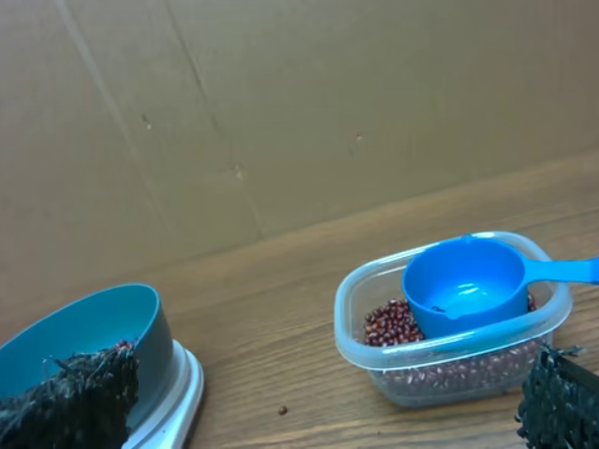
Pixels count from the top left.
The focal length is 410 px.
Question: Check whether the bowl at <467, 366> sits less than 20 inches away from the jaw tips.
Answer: yes

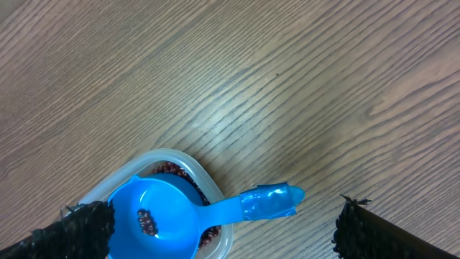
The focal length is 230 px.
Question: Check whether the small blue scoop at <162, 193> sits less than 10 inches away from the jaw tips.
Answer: yes

